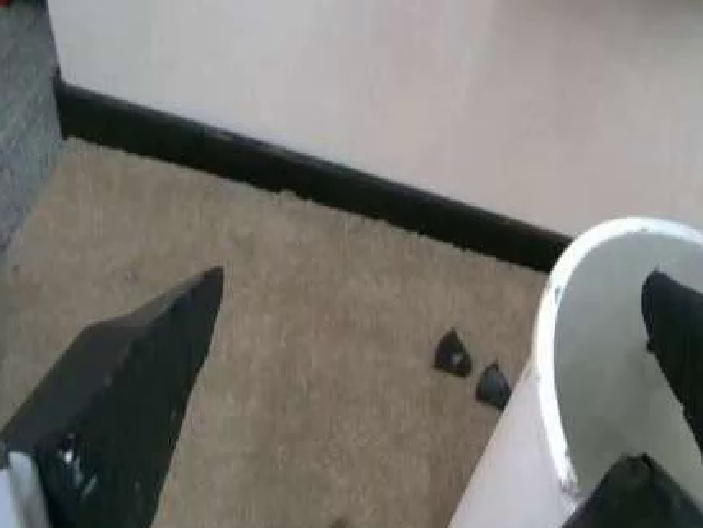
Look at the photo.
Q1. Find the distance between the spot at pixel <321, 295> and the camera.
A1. approximately 61.6 centimetres

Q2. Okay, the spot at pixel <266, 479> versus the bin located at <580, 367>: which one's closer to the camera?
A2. the bin located at <580, 367>

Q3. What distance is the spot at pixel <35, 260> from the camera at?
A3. approximately 56.4 centimetres

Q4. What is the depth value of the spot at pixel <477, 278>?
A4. approximately 68.0 centimetres

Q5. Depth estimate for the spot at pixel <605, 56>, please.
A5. approximately 53.2 centimetres

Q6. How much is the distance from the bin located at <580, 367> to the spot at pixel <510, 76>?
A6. approximately 26.2 centimetres

